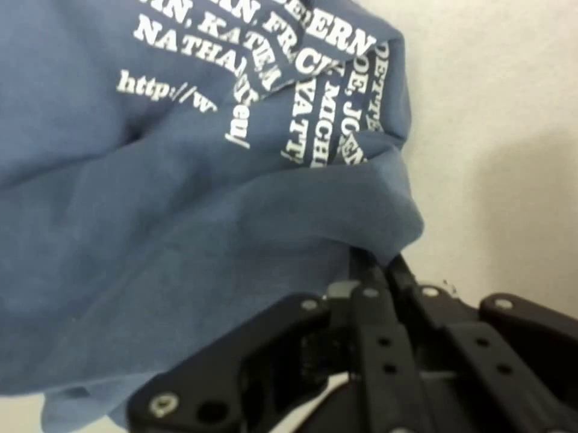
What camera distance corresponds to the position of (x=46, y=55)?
0.210 m

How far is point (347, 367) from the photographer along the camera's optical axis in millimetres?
124

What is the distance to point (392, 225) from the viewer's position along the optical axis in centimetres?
15.8

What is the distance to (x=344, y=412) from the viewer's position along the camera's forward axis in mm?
86

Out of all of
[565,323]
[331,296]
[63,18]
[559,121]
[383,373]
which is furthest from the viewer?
[559,121]

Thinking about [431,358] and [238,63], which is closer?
[431,358]

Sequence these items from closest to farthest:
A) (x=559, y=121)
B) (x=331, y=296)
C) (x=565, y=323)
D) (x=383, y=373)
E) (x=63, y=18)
(x=383, y=373), (x=565, y=323), (x=331, y=296), (x=63, y=18), (x=559, y=121)

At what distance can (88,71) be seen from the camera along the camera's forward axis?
0.215 m

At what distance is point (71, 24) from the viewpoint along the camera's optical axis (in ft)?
0.682

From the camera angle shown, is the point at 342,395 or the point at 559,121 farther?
the point at 559,121

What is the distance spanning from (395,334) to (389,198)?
0.068 m

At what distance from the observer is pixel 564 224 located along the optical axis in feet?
0.925

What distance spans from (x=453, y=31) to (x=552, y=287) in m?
0.186

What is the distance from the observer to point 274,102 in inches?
8.17

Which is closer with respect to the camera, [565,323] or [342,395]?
[342,395]

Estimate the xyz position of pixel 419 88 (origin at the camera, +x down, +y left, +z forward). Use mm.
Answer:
(-71, -73, 247)

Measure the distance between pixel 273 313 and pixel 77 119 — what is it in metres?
0.161

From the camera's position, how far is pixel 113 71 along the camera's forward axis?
0.216 meters

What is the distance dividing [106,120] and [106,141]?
0.010 metres

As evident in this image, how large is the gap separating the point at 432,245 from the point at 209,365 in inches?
8.70

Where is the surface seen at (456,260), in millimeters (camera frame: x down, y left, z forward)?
(29, -111, 292)

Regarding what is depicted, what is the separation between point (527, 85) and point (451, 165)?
5.8 centimetres

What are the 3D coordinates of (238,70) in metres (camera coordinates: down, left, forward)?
(-0.071, 0.024, 0.213)
